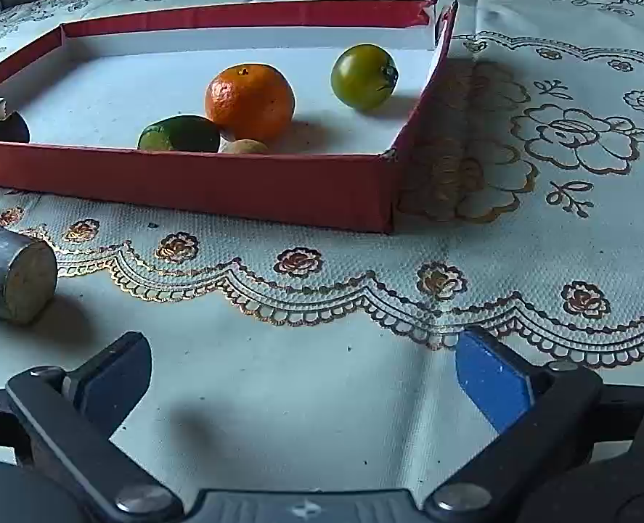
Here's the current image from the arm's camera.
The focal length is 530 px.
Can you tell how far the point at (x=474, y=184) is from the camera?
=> Around 227 millimeters.
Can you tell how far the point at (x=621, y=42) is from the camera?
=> Around 343 millimeters.
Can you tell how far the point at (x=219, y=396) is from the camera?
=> Around 161 millimeters.
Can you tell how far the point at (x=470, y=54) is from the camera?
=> Around 333 millimeters.
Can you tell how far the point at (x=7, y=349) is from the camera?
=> Around 179 millimeters.
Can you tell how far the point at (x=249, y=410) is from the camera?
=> Around 156 millimeters.
